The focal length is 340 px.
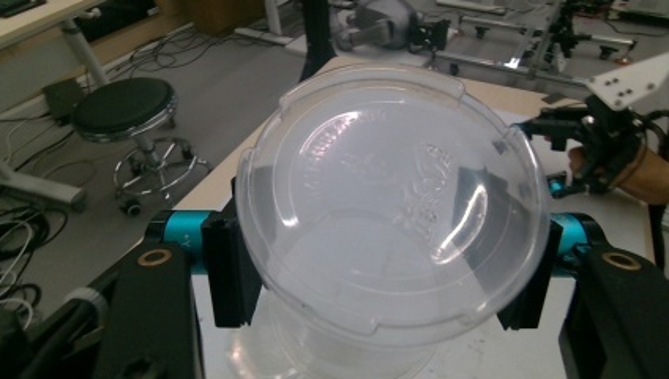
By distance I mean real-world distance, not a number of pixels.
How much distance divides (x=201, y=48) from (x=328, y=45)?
51.28 inches

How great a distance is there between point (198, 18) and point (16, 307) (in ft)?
6.990

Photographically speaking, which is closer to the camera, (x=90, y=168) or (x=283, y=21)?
(x=90, y=168)

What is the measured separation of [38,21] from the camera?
3.419ft

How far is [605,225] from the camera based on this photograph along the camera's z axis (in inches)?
16.70

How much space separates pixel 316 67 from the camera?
1551 millimetres

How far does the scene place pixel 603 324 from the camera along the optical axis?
61mm

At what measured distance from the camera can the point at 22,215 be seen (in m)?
1.342

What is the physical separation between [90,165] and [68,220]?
0.327m

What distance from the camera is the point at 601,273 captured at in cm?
6.8

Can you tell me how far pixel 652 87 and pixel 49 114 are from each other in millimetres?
2404

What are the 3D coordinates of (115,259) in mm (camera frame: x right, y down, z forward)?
(-764, 245, 1187)

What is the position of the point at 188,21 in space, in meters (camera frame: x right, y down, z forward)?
(-1.139, -1.309, 2.649)

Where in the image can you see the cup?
[395,206]

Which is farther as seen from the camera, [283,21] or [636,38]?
[283,21]

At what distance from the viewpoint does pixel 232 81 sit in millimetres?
2031

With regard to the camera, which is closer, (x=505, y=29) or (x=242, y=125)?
(x=242, y=125)

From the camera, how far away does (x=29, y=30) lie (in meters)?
1.027
